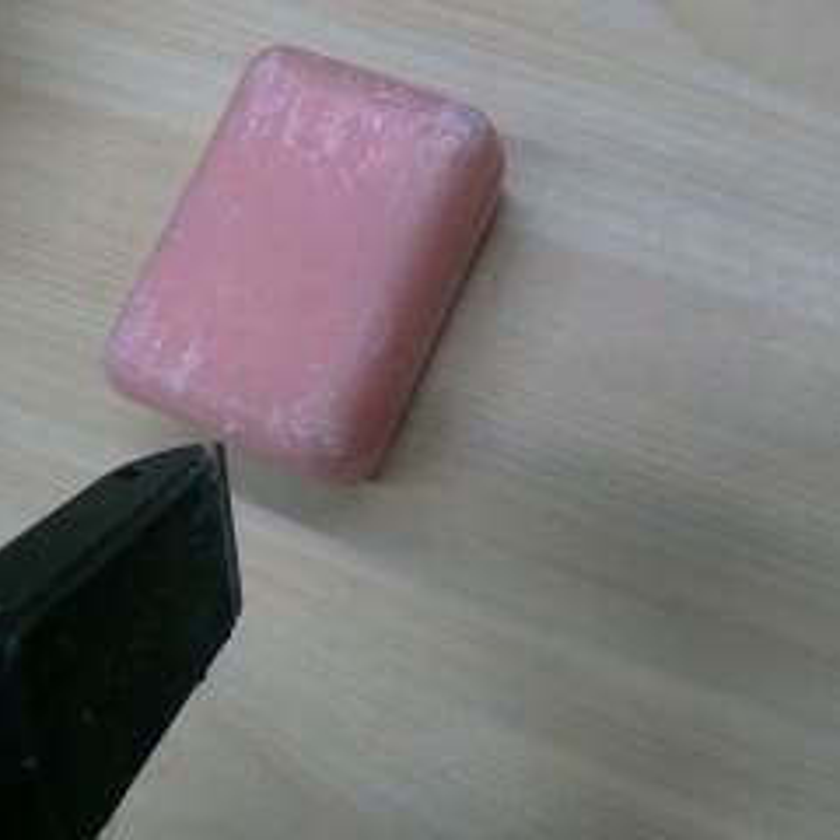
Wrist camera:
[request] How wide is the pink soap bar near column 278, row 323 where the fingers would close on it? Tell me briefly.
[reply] Maybe 54 millimetres.
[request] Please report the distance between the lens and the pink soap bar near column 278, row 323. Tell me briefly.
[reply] Around 137 millimetres.
